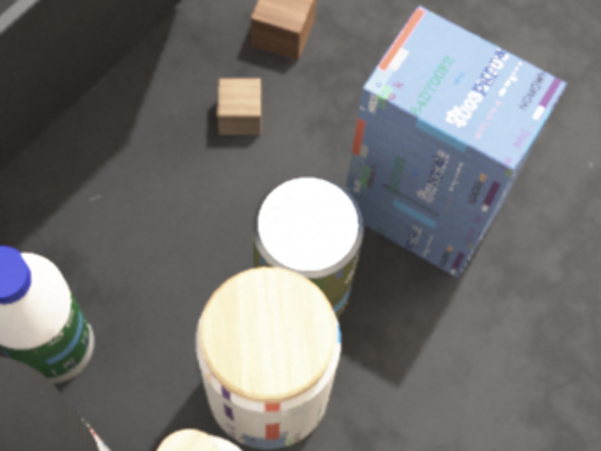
Q1. Estimate the distance between the camera and the cube at pixel (x=283, y=18).
A1. Around 76.2 cm.

Q2. Determine the distance from the spot at (x=386, y=222) to the spot at (x=481, y=229).
A2. Around 8.9 cm.

Q3. Which is the more distant of the spot at (x=386, y=222) and the spot at (x=339, y=226)?
A3. The spot at (x=386, y=222).

Q4. How far is the box at pixel (x=444, y=137) from where the picture was taken?
A4. Around 57.8 cm.

Q5. i need the depth for the spot at (x=184, y=392)
A5. Around 69.3 cm.

Q6. Please identify which of the spot at (x=359, y=226) and the spot at (x=367, y=229) is nearest the camera.
A6. The spot at (x=359, y=226).

Q7. Give the depth of the spot at (x=481, y=229) relative to the camera.
A7. Around 64.7 cm.

Q8. For this image, determine the depth of the spot at (x=385, y=229).
A8. Around 73.0 cm.

